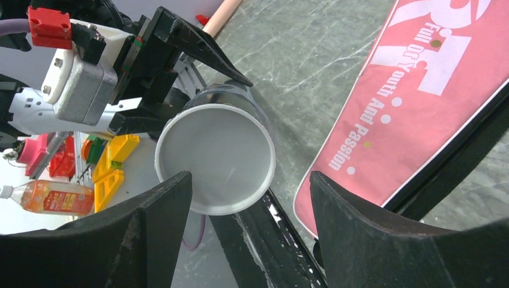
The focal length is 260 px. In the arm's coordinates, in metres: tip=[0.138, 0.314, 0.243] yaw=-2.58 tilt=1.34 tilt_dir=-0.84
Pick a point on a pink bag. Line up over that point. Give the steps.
Pink bag: pixel (433, 76)
Where the gripper would land: (257, 178)
Error right in the image ≈ 0.110 m
Error up in the image ≈ 0.153 m
Image right, in the arm's axes = (cos(yaw), sin(yaw)) = (cos(-2.58), sin(-2.58)) = (-0.846, -0.533)
Image up, in the arm's axes = (-sin(yaw), cos(yaw)) = (0.533, -0.846)
Move = error right × image right + error up × image up = 0.110 × (-0.846, -0.533) + 0.153 × (0.533, -0.846) = (-0.012, -0.188) m
Target = tip + move = (0.138, 0.314) + (-0.012, -0.188) = (0.126, 0.126) m
Length of the move = √((-0.012)² + (-0.188)²) = 0.188 m
Already lined up (within 0.02 m)? 0.188 ≥ 0.02, so no
